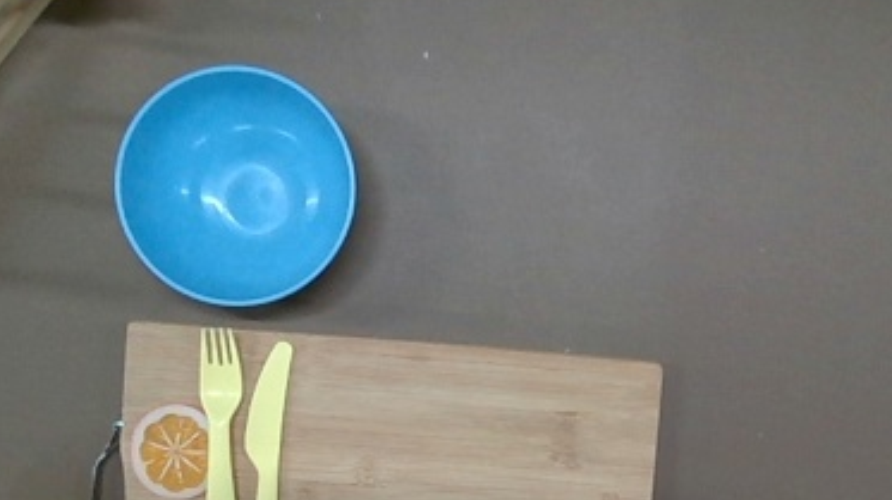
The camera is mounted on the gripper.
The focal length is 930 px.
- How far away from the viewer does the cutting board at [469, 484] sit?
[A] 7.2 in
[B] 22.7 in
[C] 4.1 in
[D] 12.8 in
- [B]
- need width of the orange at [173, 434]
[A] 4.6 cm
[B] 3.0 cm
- [A]
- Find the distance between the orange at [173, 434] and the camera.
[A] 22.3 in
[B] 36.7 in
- [A]
